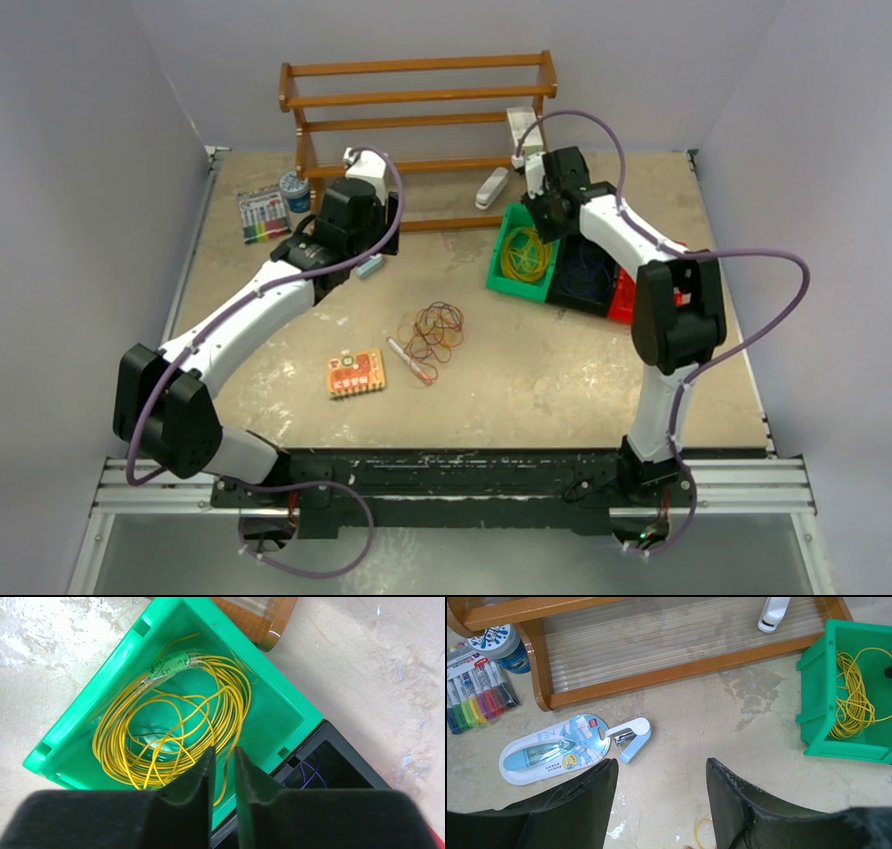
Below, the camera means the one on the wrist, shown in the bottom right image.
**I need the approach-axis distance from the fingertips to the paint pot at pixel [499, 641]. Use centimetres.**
20.4 centimetres.

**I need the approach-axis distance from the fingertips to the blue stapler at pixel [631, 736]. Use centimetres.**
12.7 centimetres.

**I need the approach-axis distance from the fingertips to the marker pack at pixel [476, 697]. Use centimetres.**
18.2 centimetres.

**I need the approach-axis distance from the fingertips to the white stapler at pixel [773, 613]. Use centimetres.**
25.9 centimetres.

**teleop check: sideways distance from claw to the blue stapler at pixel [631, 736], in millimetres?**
51 millimetres to the left.

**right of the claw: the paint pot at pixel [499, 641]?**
No.

